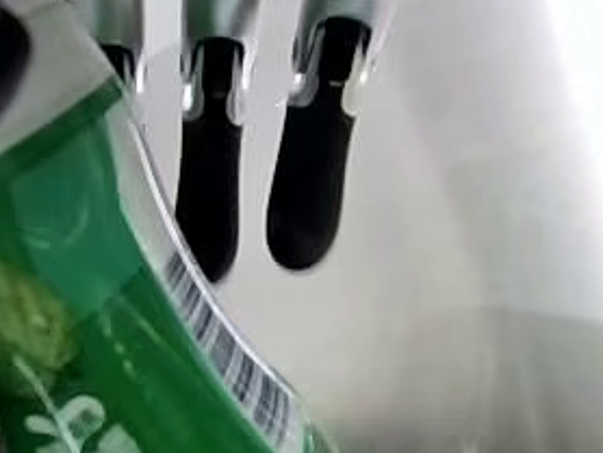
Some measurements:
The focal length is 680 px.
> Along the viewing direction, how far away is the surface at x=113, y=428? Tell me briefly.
Maybe 10.2 centimetres.
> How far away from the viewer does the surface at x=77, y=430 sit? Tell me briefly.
10.0 centimetres.
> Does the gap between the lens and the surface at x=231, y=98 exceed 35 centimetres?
no
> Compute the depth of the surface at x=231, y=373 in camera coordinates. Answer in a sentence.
That's 11.5 centimetres.
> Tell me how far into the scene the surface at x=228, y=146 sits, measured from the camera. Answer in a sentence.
That's 16.3 centimetres.
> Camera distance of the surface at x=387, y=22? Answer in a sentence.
The camera is 14.4 centimetres from the surface at x=387, y=22.
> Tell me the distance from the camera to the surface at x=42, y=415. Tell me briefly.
Maybe 9.7 centimetres.
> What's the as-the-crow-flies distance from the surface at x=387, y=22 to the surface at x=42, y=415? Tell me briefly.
Close to 10.0 centimetres.
